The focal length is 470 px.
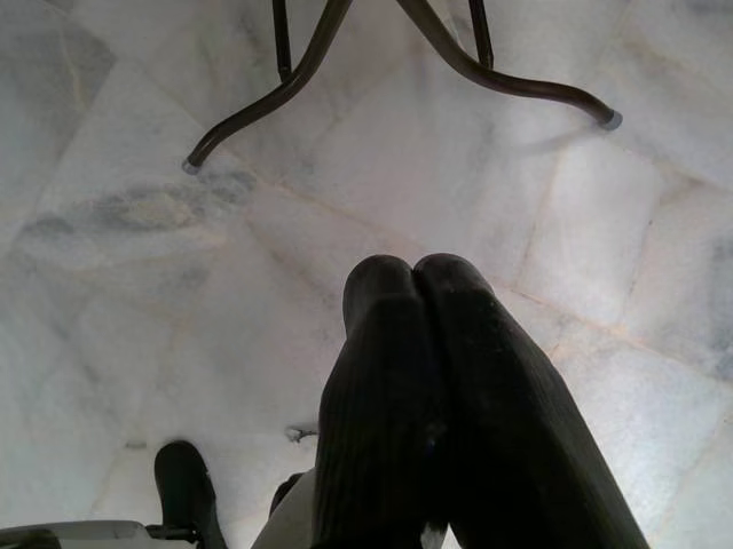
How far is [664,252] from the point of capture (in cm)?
63.8

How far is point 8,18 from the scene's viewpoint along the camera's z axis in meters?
0.803

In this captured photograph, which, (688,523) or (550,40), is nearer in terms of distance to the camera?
(688,523)

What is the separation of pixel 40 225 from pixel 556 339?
0.797 m

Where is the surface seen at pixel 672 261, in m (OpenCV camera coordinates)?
(0.422, -0.013, 0.635)

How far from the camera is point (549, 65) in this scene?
2.238 ft

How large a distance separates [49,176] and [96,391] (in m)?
0.353

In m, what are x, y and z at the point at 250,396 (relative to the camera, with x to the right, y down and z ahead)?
(-0.166, 0.177, 0.649)

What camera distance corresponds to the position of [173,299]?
67.9 cm

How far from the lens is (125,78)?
2.459ft

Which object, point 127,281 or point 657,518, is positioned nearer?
point 657,518

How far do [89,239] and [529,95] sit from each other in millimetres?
667

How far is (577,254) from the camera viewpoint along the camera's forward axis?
64.7 cm

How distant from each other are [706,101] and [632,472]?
52.9cm

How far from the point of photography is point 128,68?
75.2 centimetres

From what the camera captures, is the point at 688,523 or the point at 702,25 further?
the point at 702,25

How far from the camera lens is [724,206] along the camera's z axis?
25.07 inches

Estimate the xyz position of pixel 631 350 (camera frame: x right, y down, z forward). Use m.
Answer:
(0.359, 0.109, 0.625)

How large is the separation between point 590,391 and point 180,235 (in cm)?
62.8

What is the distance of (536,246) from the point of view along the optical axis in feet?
2.141

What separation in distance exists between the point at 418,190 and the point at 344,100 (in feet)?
0.597
